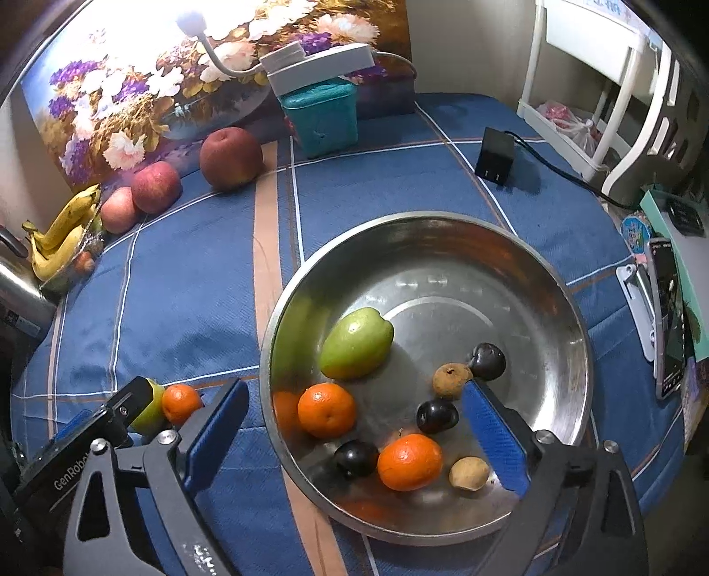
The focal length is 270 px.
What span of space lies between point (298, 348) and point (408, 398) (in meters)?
0.085

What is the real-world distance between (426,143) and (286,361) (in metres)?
0.298

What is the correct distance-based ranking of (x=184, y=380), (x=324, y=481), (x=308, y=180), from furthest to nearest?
(x=308, y=180) > (x=184, y=380) > (x=324, y=481)

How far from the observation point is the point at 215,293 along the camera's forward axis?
225 millimetres

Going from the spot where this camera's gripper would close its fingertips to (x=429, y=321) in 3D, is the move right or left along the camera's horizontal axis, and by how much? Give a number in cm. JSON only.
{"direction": "right", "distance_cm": 5.7}

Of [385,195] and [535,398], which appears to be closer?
[535,398]

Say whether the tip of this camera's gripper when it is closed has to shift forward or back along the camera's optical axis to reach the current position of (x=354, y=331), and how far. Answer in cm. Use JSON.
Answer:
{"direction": "forward", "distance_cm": 3.6}

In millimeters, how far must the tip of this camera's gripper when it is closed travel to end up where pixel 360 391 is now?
60

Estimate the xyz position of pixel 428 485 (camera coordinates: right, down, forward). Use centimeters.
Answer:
(5.1, 12.2, 14.9)

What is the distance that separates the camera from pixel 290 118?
24.5cm

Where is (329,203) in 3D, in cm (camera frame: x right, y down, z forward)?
(-2.4, -10.0, 25.5)

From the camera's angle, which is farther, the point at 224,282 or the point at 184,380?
the point at 224,282

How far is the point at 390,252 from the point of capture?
211 millimetres

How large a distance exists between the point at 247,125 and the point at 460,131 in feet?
0.964

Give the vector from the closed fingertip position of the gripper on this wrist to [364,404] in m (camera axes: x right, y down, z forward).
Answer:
(0.006, 0.033, 0.051)

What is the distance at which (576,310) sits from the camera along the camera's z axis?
153mm

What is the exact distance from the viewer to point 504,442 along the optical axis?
7.2cm

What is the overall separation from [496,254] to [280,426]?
20.1 centimetres

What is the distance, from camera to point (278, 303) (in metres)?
0.183

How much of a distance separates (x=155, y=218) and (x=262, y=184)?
0.563 feet

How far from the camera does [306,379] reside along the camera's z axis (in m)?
0.185

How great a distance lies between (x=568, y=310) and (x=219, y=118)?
1.466 ft

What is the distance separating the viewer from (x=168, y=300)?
0.231m

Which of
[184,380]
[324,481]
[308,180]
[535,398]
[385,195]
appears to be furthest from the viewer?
[308,180]

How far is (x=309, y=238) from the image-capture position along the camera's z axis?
23.8 cm

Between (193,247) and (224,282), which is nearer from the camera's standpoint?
(224,282)

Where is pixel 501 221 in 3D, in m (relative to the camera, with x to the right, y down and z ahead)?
(0.146, -0.082, 0.230)
